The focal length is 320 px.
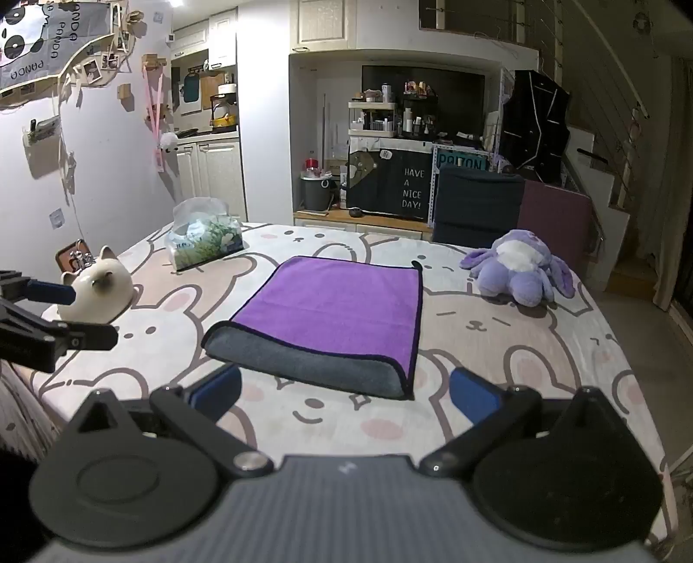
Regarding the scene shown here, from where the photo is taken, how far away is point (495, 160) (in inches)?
72.32

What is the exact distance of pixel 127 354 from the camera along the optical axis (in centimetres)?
42.9

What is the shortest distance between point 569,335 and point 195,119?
11.226 feet

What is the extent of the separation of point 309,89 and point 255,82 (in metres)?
0.461

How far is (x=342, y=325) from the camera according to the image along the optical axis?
1.660 ft

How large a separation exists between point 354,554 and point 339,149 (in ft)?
9.236

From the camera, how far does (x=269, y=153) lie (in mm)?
2231

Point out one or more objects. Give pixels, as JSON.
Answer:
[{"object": "panda banner", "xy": [39, 39]}]

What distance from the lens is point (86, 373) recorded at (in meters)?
0.382

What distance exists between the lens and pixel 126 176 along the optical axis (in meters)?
0.974

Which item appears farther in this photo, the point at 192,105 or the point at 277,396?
the point at 192,105

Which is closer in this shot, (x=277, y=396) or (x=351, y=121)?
(x=277, y=396)

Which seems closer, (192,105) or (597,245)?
(597,245)

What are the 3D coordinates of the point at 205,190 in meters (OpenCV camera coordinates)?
(-1.255, -0.919, 2.575)

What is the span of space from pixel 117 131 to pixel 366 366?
3.987 feet

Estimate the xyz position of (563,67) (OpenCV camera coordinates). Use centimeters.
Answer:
(141.1, -147.1, 133.3)

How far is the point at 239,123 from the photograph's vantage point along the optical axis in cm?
214.3

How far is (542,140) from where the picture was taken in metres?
1.599
